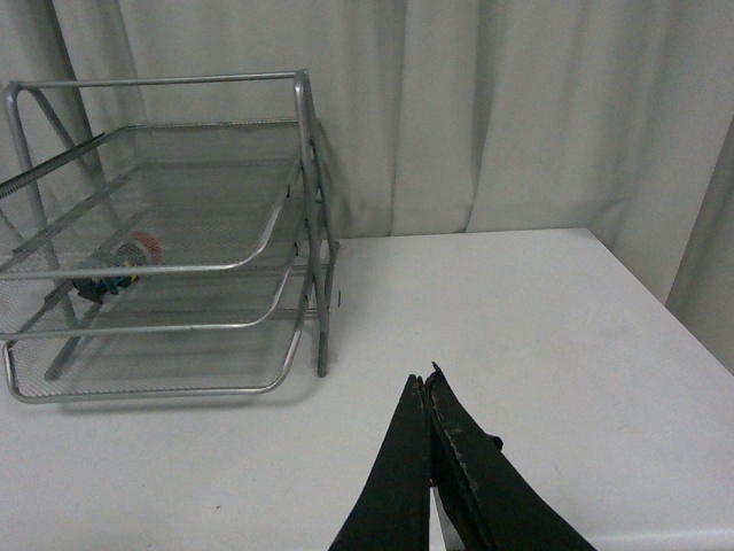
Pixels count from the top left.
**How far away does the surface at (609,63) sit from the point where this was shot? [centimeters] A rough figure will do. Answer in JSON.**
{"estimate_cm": 56}

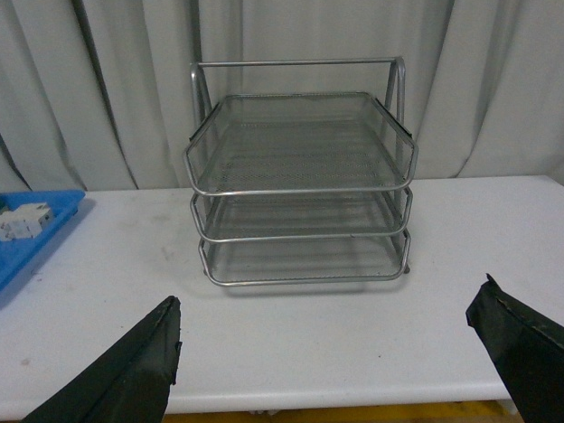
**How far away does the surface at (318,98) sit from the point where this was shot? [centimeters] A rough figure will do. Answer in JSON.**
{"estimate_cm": 65}

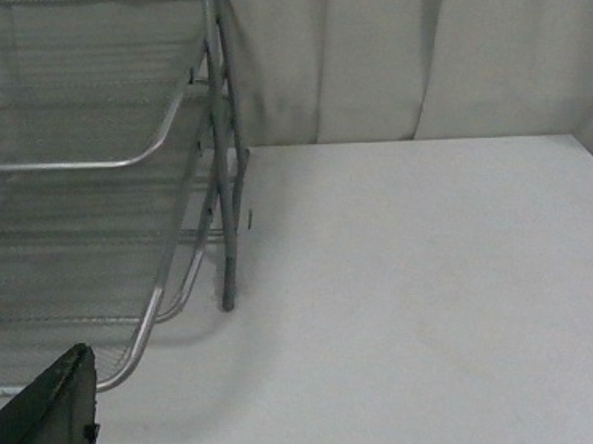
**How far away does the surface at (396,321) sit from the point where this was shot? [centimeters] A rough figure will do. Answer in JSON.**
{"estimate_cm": 50}

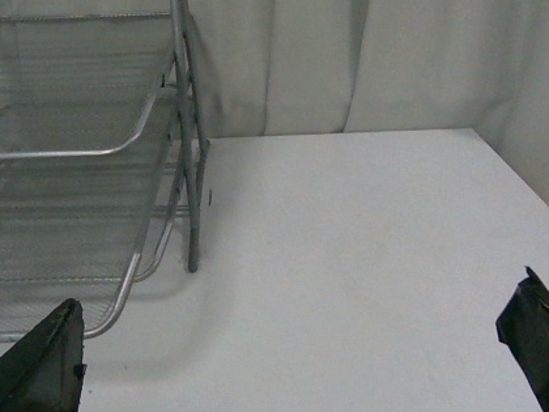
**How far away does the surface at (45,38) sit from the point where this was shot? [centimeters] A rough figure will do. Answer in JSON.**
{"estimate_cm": 63}

